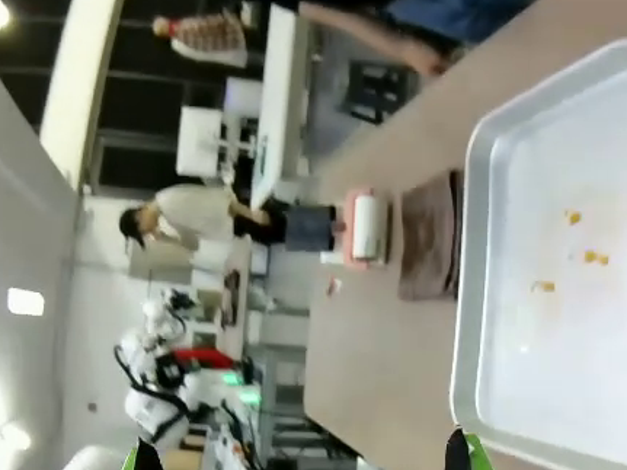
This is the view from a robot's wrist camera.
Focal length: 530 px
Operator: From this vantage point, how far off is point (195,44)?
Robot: Estimated at 550.6 centimeters.
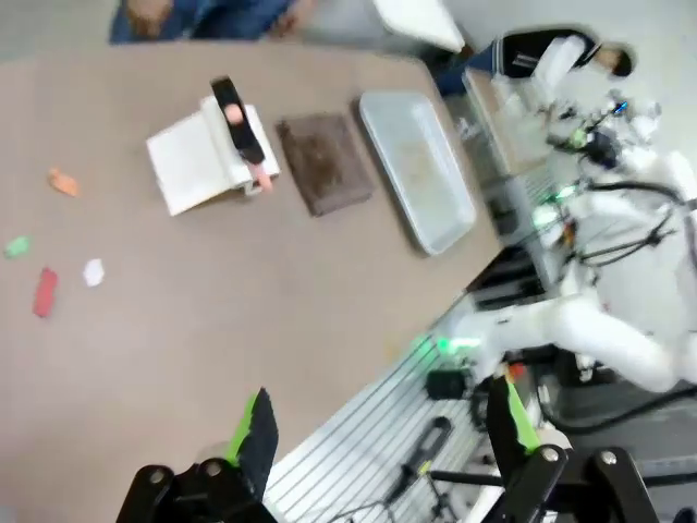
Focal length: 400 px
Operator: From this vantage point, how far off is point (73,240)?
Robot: Estimated at 35.0 centimeters.
